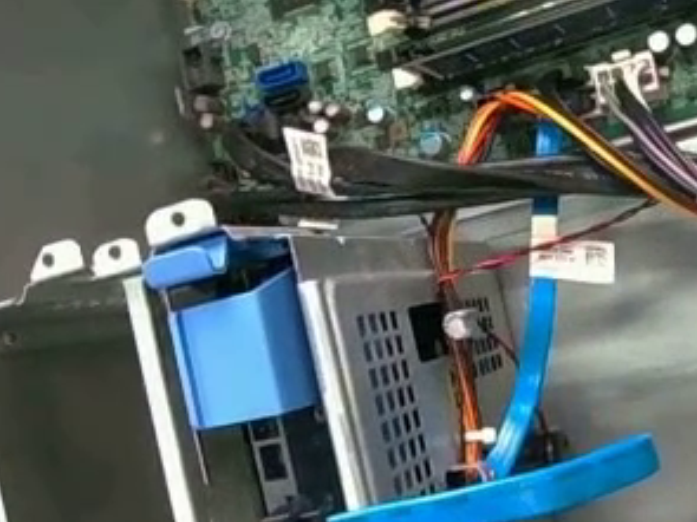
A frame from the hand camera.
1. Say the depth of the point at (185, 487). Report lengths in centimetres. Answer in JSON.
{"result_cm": 21.1}
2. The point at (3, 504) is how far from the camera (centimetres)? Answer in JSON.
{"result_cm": 21.7}
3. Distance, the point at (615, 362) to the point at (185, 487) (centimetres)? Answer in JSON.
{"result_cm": 17.0}
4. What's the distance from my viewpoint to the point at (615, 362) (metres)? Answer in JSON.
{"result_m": 0.320}
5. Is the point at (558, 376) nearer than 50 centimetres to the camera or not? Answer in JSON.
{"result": true}
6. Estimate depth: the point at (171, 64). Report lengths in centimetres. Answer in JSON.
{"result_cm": 35.9}
